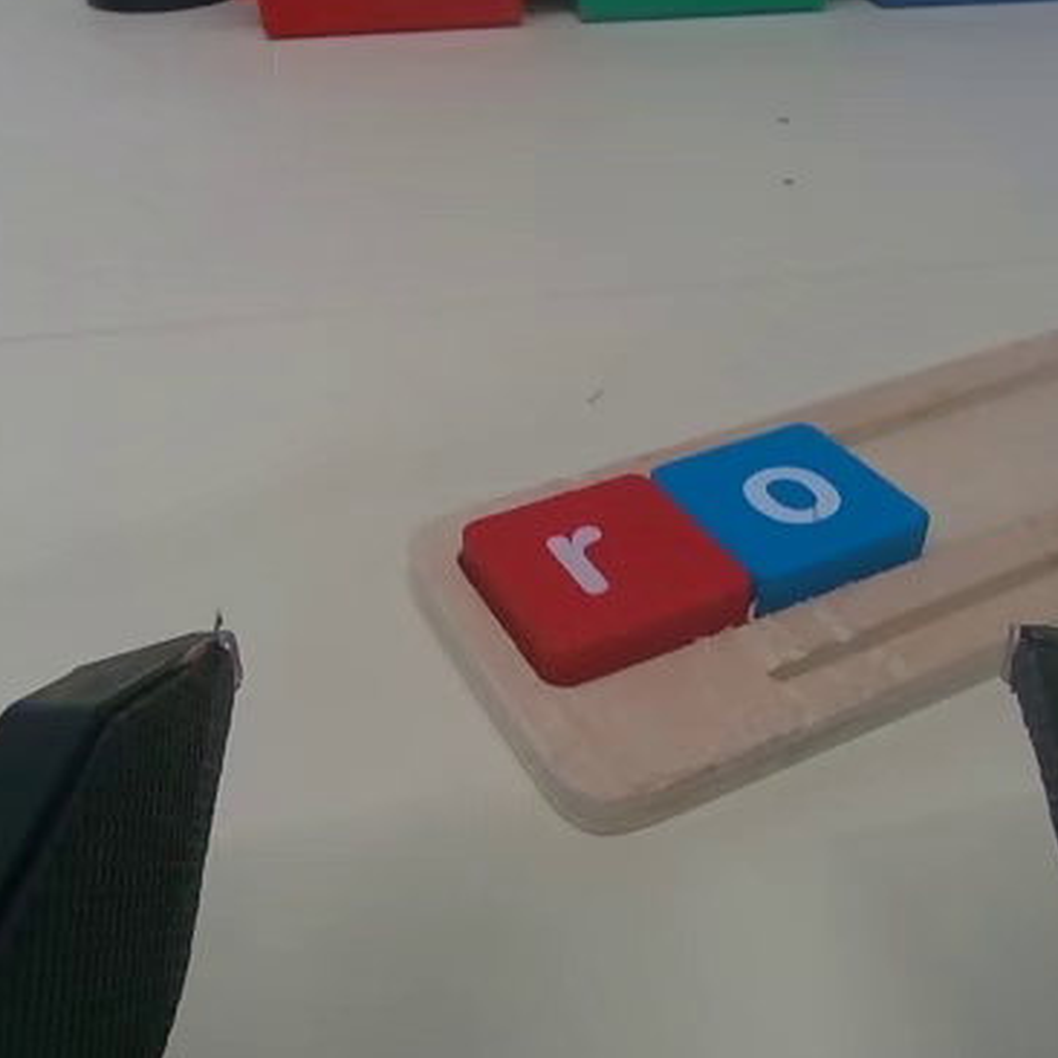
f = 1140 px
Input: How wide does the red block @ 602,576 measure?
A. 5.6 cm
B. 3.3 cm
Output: B.
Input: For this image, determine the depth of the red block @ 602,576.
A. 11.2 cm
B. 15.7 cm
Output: B.
